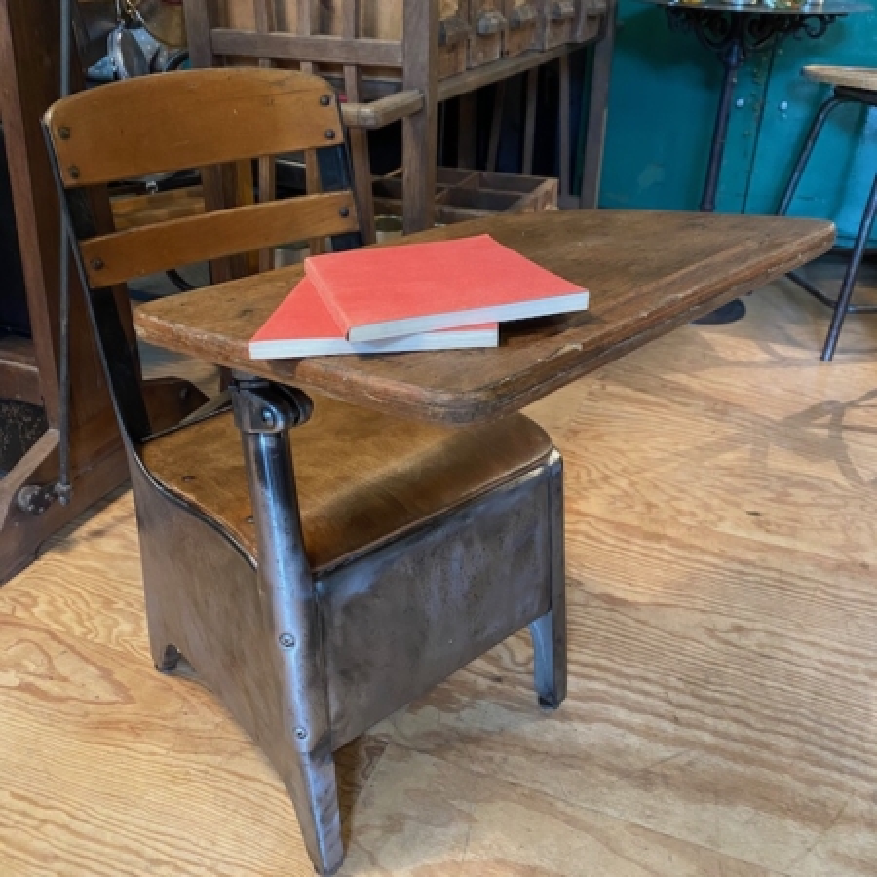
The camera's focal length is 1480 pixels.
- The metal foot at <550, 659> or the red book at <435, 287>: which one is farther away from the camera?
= metal foot
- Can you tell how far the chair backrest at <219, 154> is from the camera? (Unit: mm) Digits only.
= 1343
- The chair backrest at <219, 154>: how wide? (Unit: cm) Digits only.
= 28
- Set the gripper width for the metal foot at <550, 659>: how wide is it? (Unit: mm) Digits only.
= 30
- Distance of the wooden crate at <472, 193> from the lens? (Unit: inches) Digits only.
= 87
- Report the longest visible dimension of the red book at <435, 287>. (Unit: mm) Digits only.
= 190
